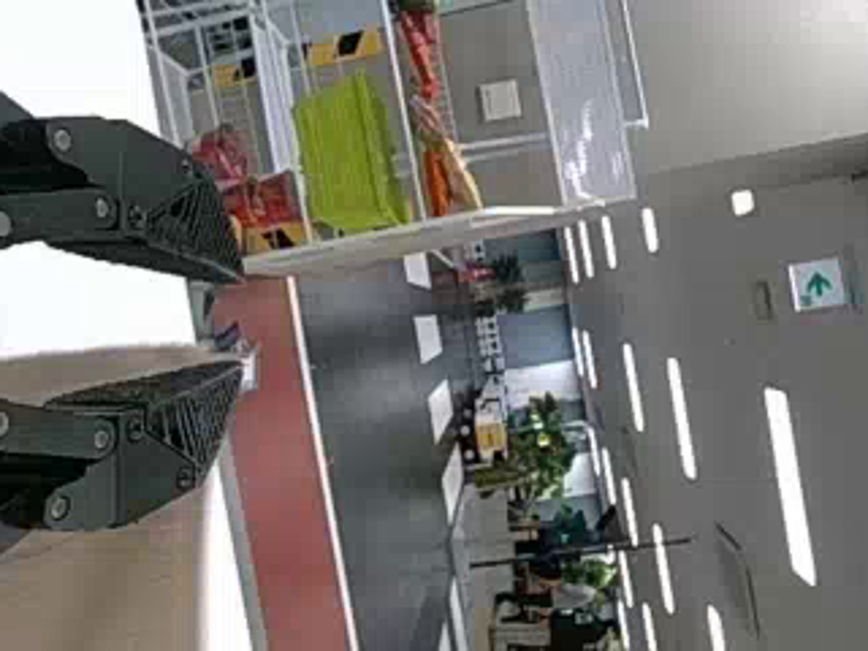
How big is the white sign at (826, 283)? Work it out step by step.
Physical size ≈ 23.2 cm
Endpoints: (794, 288), (845, 281)
Size in pixels = √((845 - 794)² + (288 - 281)²) = 51 px
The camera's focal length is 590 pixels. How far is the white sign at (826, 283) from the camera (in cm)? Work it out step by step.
Depth = focal length · physical size / size in pixels = 590 · 23.2 / 51 = 268.4 cm
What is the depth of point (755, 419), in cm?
421.2
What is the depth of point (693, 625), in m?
6.90
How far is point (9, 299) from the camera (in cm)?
32.6
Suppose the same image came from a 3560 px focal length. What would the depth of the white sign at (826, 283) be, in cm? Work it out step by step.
Depth = focal length · physical size / size in pixels = 3560 · 23.2 / 51 = 1619.5 cm
